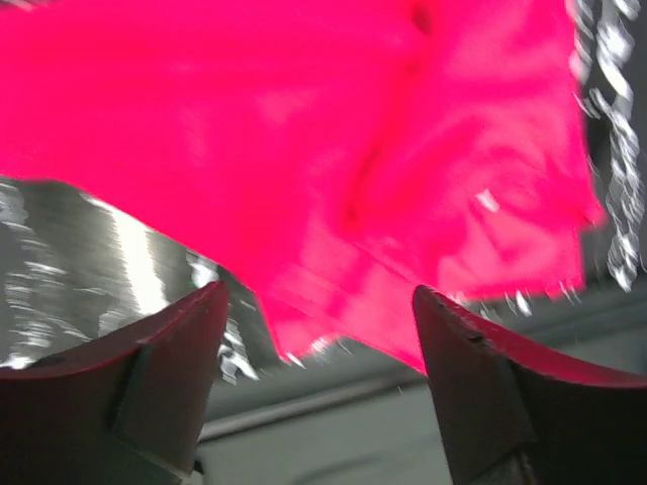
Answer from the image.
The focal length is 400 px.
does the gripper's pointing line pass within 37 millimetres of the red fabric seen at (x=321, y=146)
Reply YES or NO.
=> YES
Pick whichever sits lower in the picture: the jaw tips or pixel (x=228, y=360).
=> pixel (x=228, y=360)
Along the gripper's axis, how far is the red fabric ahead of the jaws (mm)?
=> 132
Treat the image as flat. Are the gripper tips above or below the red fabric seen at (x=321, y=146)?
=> below
